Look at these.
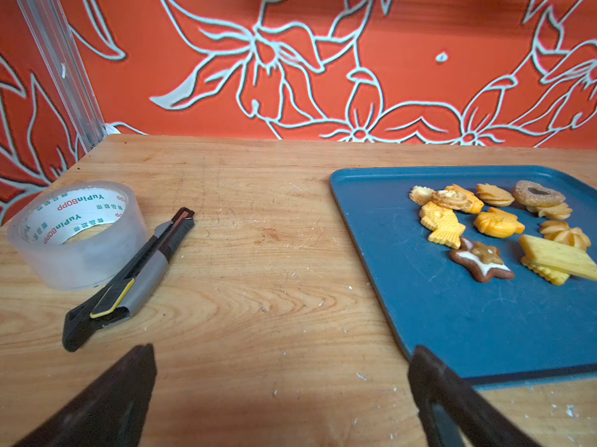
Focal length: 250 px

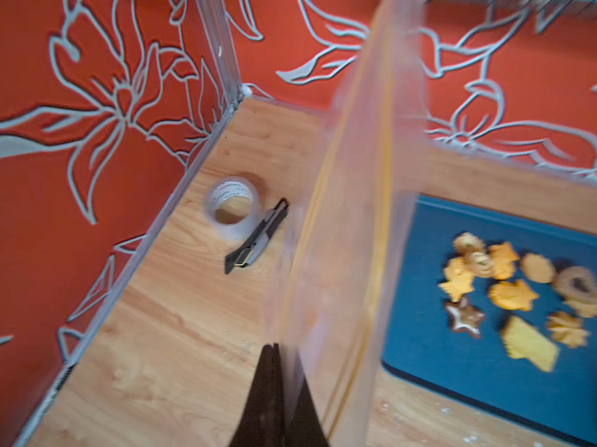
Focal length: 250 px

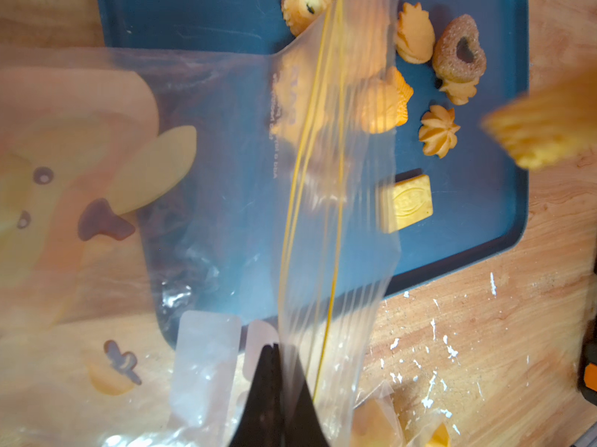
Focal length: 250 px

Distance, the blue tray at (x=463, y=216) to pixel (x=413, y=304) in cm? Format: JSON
{"answer_cm": 9.8}

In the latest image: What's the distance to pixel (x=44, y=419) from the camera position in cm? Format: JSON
{"answer_cm": 12.7}

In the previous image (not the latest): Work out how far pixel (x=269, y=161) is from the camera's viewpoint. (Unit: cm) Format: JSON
{"answer_cm": 48.8}

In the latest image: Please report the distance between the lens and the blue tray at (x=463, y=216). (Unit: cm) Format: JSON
{"answer_cm": 26.3}

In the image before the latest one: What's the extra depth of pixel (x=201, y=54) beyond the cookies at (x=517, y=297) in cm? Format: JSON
{"answer_cm": 8.6}

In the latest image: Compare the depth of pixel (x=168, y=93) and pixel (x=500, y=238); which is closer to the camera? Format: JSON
{"answer": "pixel (x=168, y=93)"}

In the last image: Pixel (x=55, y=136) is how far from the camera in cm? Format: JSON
{"answer_cm": 11.6}

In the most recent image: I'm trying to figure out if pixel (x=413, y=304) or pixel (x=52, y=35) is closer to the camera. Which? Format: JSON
{"answer": "pixel (x=52, y=35)"}

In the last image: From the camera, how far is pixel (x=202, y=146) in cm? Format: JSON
{"answer_cm": 14.2}

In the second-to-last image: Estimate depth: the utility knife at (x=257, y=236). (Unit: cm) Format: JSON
{"answer_cm": 40.8}

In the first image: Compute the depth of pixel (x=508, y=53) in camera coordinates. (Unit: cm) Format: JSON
{"answer_cm": 45.9}

